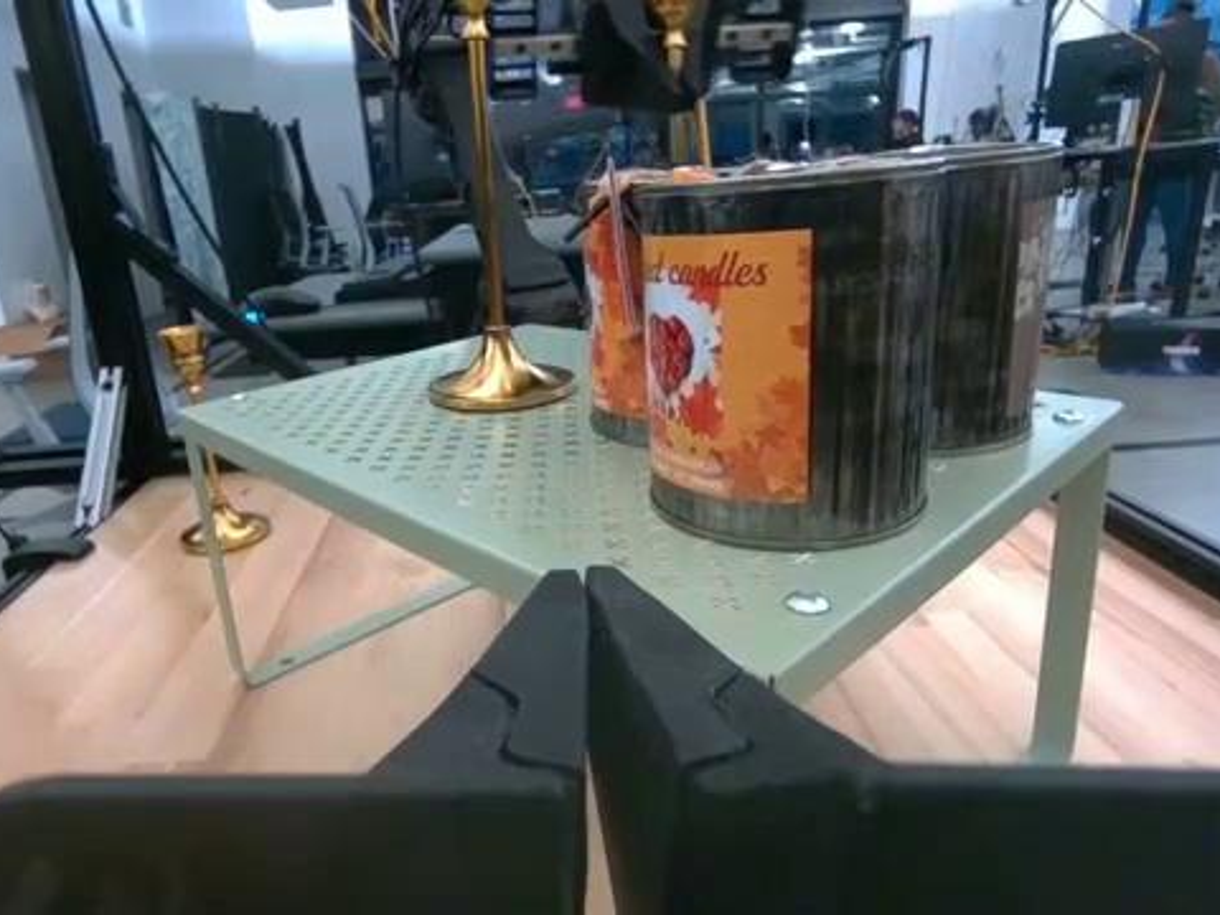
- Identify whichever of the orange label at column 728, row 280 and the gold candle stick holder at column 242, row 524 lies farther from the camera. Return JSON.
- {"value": "gold candle stick holder"}
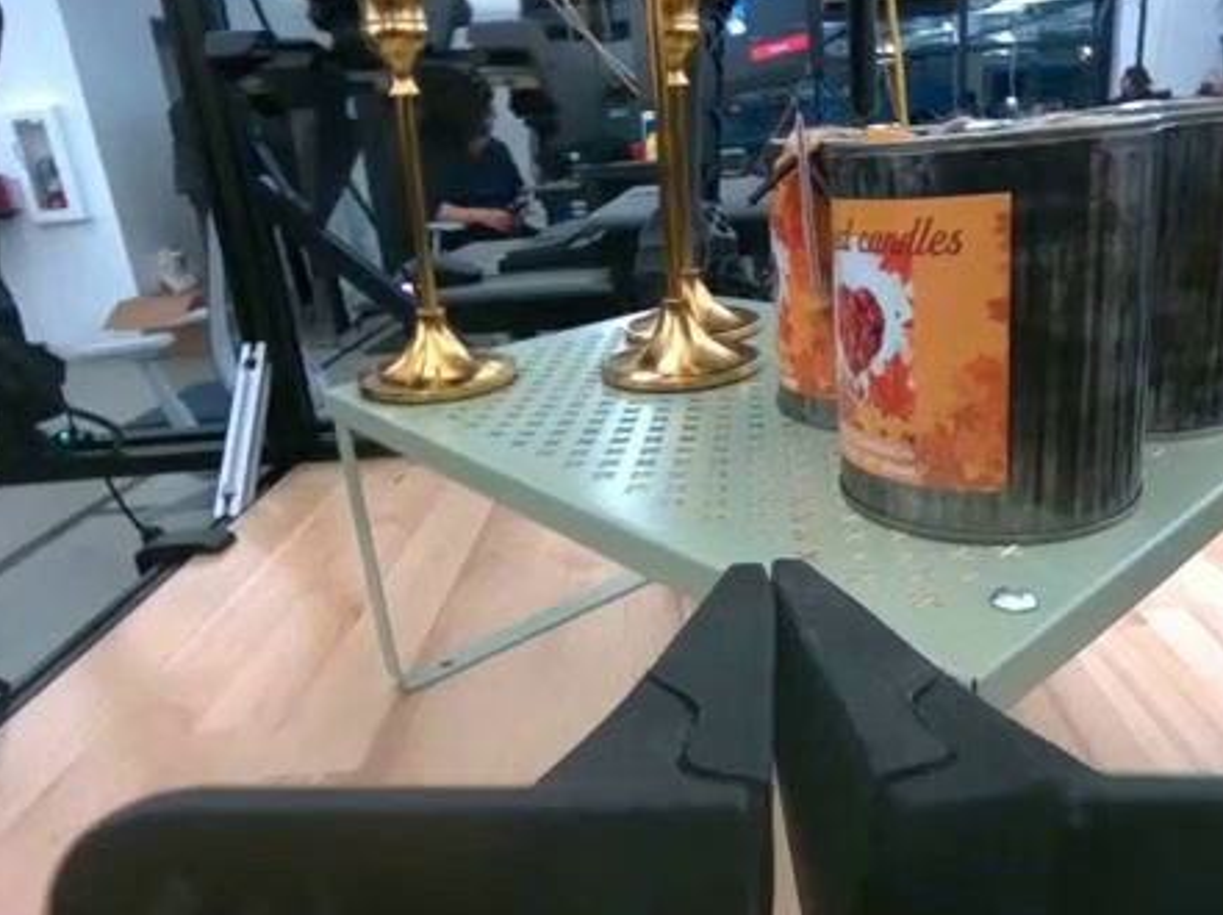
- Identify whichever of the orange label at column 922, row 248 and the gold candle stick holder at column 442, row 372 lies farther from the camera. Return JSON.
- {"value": "gold candle stick holder"}
